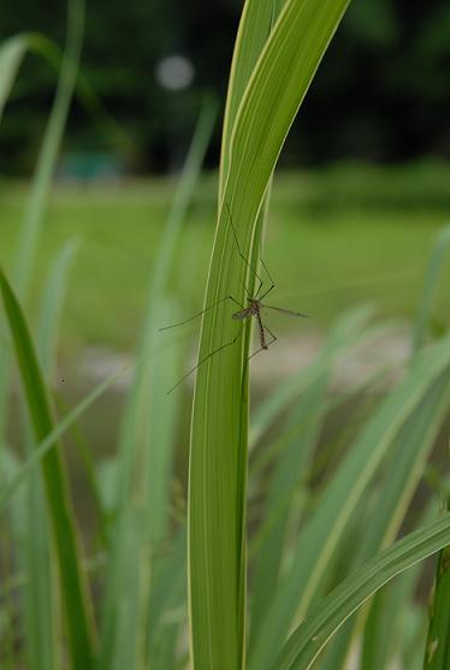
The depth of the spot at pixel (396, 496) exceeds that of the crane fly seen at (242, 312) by 0.174 m.
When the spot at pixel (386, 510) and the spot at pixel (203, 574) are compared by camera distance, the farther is the spot at pixel (386, 510).
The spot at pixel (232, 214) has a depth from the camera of 0.461 m.
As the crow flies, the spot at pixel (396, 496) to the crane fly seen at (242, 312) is 0.201 m.
